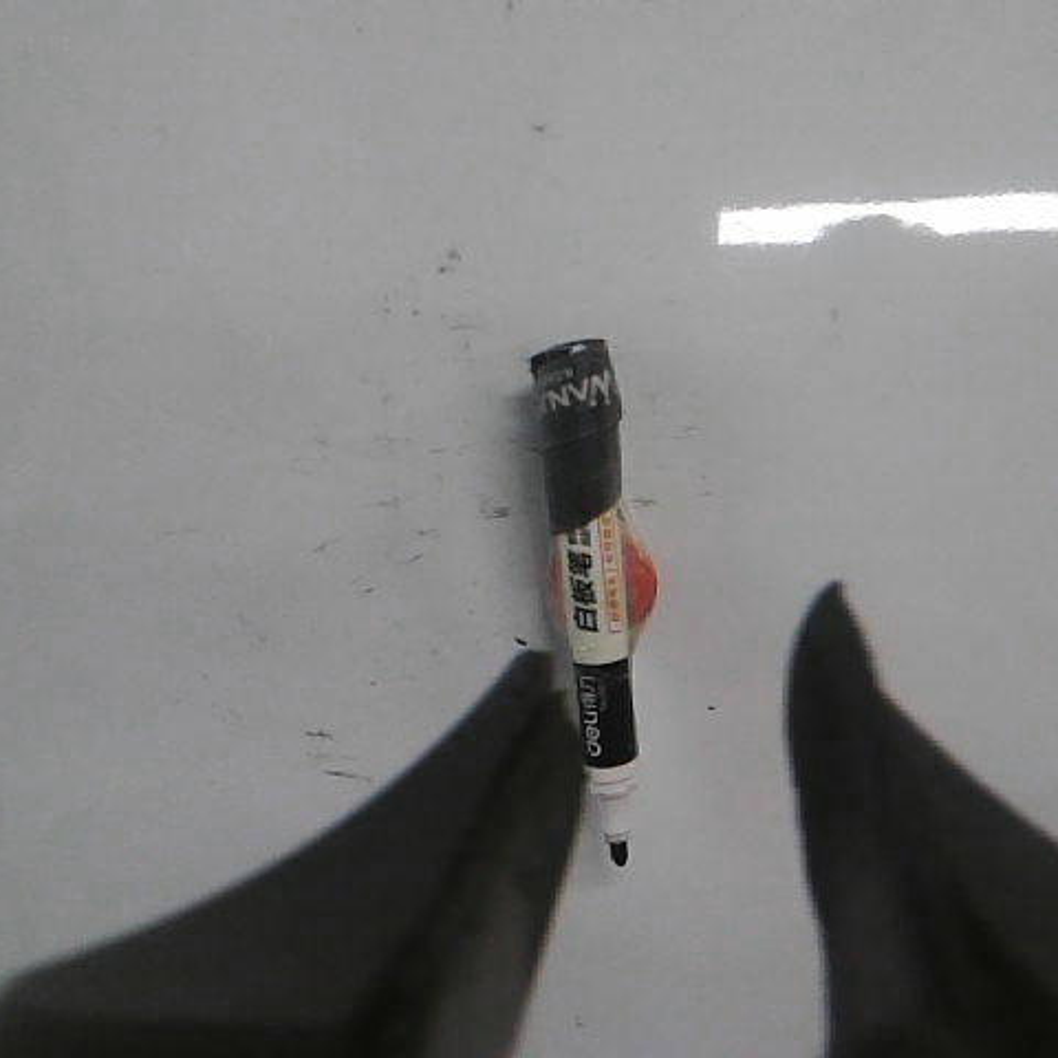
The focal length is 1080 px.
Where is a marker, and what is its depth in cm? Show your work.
Location: (602, 571)
Edge pixels: (555, 347), (636, 760)
Span in pixels = sqrt((636 - 555)^2 + (760 - 347)^2) = 421 px
True span ≈ 10.9 cm
Distance from the camera = focal length * true span / span in pixels = 1080 * 10.9 / 421 = 28.0 cm
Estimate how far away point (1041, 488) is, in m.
0.298
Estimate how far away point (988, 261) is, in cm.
28.8
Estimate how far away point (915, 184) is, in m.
0.284
